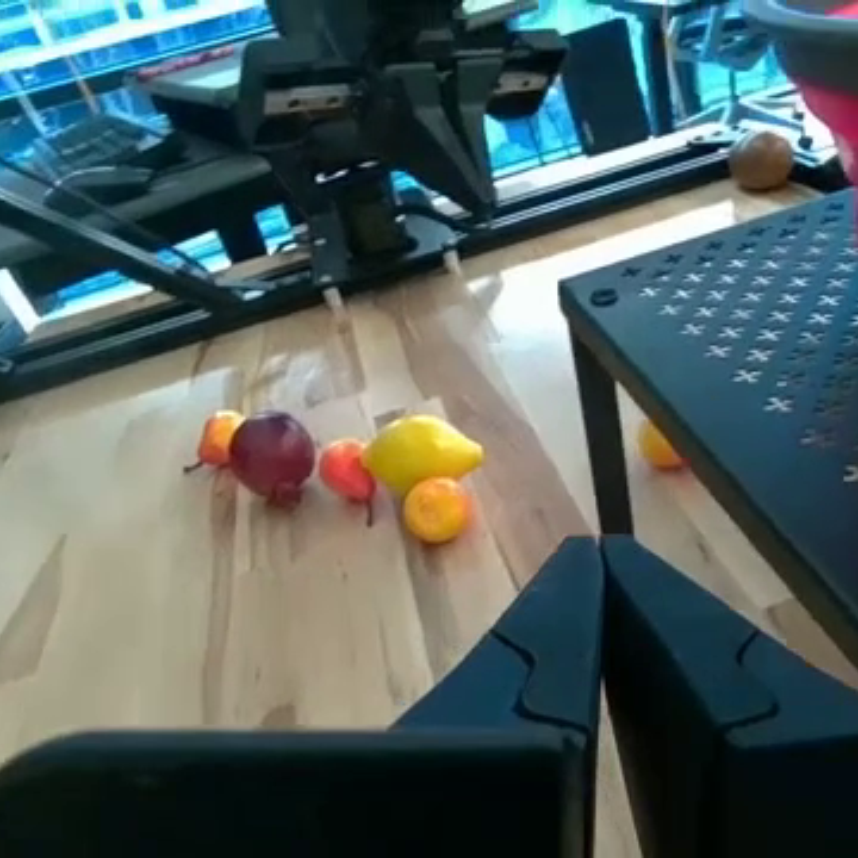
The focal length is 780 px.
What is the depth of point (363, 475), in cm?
41.7
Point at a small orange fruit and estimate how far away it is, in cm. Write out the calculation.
Pixel: (437, 504)
Edge pixels: (403, 510), (470, 510)
Apparent span = 470 - 403 = 67 px
True span ≈ 3.3 cm
Depth = focal length · true span / apparent span = 780 · 3.3 / 67 = 38.4 cm
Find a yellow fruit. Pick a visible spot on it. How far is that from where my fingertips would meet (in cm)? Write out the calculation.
Where the fingertips would meet: pixel (606, 562), depth ≈ 10.9 cm
Yellow fruit: pixel (415, 451), depth ≈ 39.7 cm
Ahead = object depth - fingertip depth = 39.7 - 10.9 = 28.8 cm
Right of the fingertips ≈ -7.0 cm
Down from the fingertips ≈ -0.8 cm
Distance = √(ahead² + right² + down²) = √(28.8² + (-7.0)² + (-0.8)²) = 29.6 cm
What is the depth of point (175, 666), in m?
0.352
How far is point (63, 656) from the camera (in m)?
0.373
